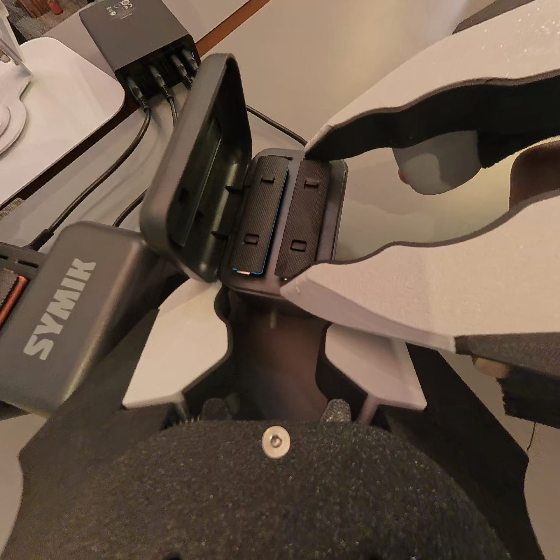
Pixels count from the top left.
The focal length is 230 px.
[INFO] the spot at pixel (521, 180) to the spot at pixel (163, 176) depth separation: 2 cm
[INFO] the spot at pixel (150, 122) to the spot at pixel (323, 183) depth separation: 10 cm
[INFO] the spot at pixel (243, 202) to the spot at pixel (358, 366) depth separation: 4 cm
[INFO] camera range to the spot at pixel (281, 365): 13 cm
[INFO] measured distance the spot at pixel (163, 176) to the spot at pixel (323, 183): 6 cm
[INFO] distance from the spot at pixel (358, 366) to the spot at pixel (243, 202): 8 cm
